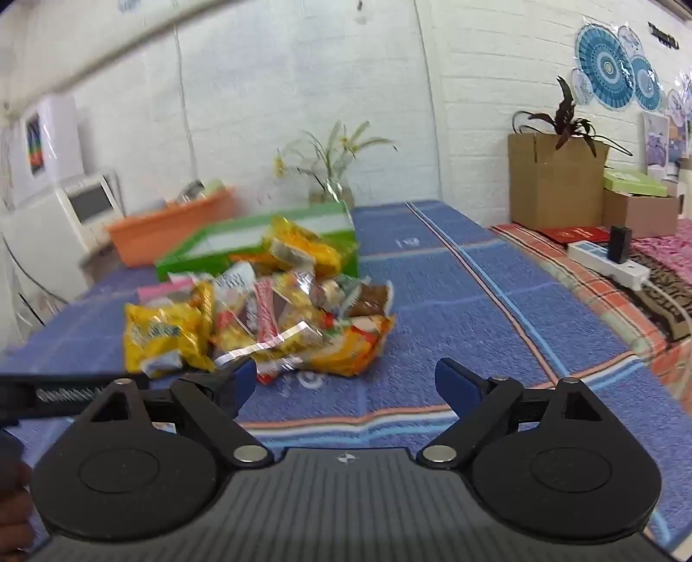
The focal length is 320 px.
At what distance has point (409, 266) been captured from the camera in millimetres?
435

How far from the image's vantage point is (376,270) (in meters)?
0.433

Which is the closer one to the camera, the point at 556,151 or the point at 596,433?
the point at 596,433

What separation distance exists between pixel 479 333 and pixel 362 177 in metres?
0.639

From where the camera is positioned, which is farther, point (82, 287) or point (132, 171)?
point (132, 171)

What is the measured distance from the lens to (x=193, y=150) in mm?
770

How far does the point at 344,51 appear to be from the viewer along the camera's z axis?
67.4cm

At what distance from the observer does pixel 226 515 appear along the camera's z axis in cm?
3.8

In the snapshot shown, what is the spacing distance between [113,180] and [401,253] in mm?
911

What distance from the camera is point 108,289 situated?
0.534m

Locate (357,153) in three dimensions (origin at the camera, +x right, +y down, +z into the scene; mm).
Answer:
(20, -335, 791)

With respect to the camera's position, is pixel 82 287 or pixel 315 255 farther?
pixel 82 287

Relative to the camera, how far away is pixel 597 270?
1.573 ft

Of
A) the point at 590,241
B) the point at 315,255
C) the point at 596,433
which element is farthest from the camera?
the point at 590,241

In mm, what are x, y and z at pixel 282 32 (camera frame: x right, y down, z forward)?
(-176, -658, 644)

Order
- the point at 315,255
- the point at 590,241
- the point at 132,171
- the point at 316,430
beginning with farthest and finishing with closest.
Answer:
1. the point at 132,171
2. the point at 590,241
3. the point at 315,255
4. the point at 316,430

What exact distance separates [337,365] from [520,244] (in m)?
0.607

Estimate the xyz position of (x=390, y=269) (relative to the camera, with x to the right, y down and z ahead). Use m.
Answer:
(0.056, -0.018, 0.431)

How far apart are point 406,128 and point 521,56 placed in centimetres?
43.8

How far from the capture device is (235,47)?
65.4cm

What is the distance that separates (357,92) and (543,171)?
50.8 cm

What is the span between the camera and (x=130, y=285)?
1.750ft

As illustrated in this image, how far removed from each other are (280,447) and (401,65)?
33.78 inches
